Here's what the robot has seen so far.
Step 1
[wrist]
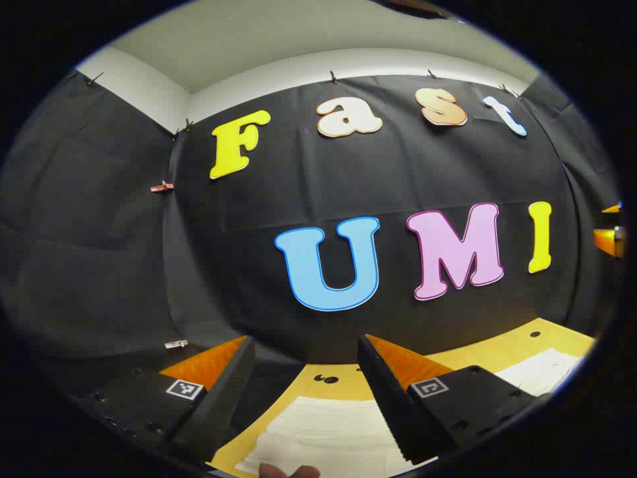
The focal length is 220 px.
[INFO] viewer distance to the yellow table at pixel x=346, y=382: 60.0 cm
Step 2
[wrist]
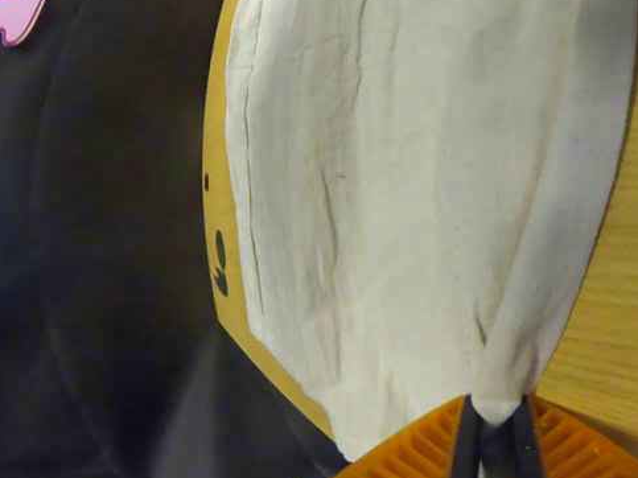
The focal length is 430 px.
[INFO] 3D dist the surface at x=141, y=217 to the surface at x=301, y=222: 46.5 cm
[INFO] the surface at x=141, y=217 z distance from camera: 63.0 cm
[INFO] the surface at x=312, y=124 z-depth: 23.4 cm
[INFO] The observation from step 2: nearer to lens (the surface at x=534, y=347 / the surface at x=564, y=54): the surface at x=564, y=54
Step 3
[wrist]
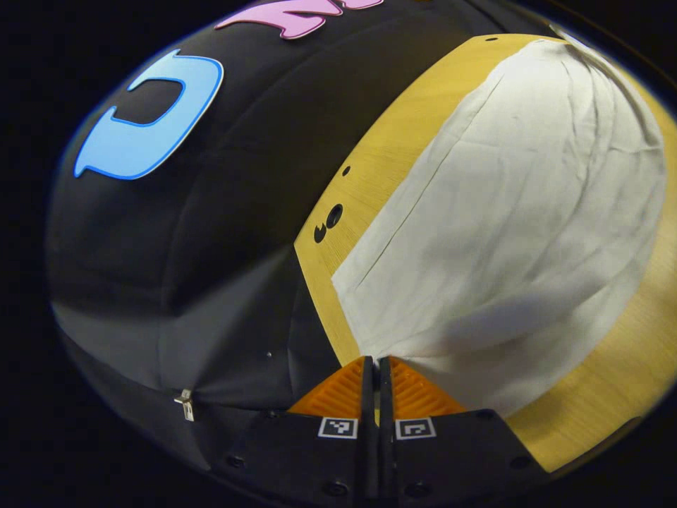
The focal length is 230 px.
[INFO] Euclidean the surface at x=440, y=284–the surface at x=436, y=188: 12.7 cm
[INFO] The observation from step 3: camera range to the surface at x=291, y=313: 58.1 cm
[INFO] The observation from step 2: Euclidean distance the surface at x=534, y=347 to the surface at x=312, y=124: 17.9 cm
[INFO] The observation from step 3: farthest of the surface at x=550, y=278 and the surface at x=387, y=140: the surface at x=387, y=140
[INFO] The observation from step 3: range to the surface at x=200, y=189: 35.3 cm
